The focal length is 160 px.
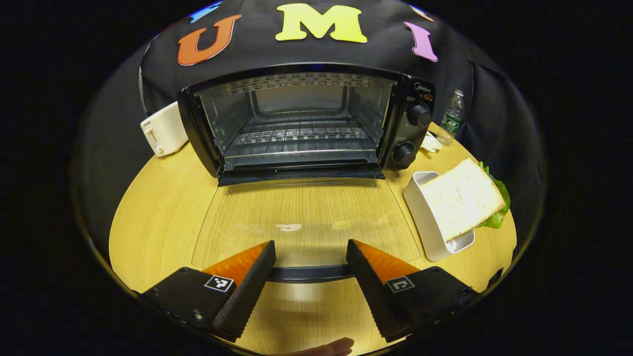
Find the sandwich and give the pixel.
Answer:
(465,200)

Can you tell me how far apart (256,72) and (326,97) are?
273 mm

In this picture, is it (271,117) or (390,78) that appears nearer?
(390,78)

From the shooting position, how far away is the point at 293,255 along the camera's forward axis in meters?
0.161

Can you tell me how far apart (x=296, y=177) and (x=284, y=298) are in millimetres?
185

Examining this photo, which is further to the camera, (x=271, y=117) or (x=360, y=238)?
(x=271, y=117)

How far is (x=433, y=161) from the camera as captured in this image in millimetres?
288

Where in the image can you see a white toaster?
(163,129)

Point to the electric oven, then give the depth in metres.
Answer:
(306, 118), 0.342 metres

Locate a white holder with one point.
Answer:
(427, 218)

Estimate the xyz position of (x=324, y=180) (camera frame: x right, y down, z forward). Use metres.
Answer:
(0.015, -0.002, 0.247)

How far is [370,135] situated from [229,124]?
24.5cm

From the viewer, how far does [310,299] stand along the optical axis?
122 mm

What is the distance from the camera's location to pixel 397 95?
0.480ft

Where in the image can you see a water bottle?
(451, 117)

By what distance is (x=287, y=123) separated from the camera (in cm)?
32.6

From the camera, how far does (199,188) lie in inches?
9.23

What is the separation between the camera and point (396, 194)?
227mm

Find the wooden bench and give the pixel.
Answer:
(158, 212)

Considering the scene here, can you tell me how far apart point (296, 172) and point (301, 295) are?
0.188 m

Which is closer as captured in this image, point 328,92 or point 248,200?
point 248,200

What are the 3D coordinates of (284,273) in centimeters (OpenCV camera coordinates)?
(-3.2, 11.1, 13.9)

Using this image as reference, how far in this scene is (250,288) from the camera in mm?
75
